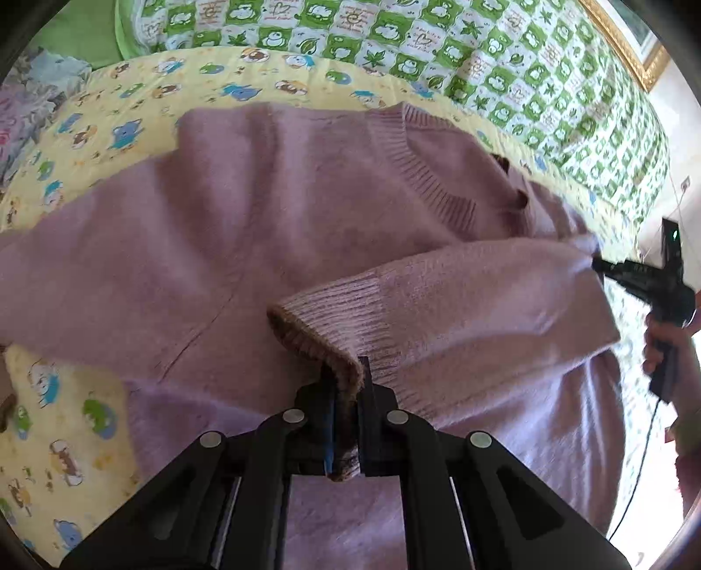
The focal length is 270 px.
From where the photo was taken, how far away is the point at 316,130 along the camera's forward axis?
6.69 inches

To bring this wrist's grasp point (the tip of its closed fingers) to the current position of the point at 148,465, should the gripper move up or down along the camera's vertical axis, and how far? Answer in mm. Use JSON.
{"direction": "down", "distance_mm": 54}

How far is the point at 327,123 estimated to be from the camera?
175 mm

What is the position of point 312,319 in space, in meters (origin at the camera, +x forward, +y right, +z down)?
(0.116, -0.014, 0.011)

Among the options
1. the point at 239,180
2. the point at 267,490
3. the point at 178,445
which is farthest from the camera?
the point at 239,180

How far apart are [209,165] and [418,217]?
0.138 metres

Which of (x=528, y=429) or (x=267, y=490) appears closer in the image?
(x=267, y=490)

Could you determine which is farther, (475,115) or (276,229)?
(475,115)

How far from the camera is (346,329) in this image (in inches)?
4.79

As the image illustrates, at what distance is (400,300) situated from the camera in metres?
0.143

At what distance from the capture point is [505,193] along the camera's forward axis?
200mm

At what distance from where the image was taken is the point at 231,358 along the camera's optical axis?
0.117 metres

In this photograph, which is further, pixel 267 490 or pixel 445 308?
pixel 445 308

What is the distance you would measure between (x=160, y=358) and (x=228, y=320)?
0.041 metres

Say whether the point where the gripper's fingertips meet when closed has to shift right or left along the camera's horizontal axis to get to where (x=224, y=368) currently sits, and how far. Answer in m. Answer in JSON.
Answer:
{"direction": "left", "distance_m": 0.056}

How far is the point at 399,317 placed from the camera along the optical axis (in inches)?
5.48

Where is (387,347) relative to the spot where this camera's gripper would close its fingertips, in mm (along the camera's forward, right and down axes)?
(1, 21, -8)

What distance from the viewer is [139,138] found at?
13.9 cm

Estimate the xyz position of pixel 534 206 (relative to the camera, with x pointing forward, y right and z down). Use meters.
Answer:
(0.210, 0.189, -0.088)

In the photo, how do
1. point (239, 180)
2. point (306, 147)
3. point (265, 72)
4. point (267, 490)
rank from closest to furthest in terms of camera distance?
point (267, 490) → point (239, 180) → point (306, 147) → point (265, 72)

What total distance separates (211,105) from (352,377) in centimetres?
23.3

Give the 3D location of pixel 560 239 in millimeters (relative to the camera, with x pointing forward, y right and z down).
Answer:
(241, 256, -66)

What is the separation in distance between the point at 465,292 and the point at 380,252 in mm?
60

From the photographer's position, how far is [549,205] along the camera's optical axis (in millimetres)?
250

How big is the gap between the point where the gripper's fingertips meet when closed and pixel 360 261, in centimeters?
6.1

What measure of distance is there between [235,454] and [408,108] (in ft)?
0.873

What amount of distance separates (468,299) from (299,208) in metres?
0.117
